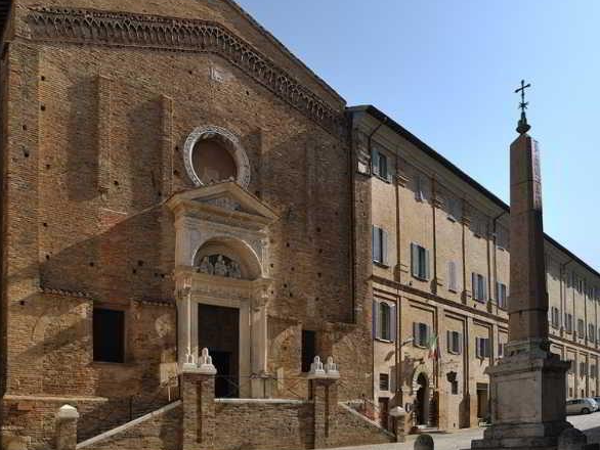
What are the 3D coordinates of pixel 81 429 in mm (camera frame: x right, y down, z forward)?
(-5446, 5087, 21254)

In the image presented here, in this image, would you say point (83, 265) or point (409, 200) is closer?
point (83, 265)

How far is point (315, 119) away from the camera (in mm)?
30113

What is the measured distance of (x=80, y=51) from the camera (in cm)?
2356

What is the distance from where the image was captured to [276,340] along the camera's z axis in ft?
87.6

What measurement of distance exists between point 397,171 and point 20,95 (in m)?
16.9

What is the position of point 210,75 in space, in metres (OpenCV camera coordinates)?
(-2.84, -4.76, 26.53)

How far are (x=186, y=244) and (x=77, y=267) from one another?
11.0 feet

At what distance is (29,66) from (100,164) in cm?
316

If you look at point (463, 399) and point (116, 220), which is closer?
point (116, 220)

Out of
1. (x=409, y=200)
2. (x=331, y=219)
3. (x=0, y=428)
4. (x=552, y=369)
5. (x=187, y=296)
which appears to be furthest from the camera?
(x=409, y=200)

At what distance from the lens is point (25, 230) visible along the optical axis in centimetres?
2131

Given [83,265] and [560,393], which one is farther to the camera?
[83,265]

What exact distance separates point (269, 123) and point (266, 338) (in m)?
7.24

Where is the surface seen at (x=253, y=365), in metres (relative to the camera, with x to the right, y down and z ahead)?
(-1.42, 4.31, 25.90)

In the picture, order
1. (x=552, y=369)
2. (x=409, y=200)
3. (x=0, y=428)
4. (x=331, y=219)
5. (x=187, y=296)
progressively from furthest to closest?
(x=409, y=200), (x=331, y=219), (x=187, y=296), (x=0, y=428), (x=552, y=369)

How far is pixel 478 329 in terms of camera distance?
41.3 metres

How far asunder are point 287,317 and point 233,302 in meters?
2.16

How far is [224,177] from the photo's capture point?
26506 mm

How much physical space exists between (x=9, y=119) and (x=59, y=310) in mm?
5074

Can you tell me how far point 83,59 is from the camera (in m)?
23.6

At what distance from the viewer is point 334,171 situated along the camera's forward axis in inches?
1197

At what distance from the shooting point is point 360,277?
99.2ft
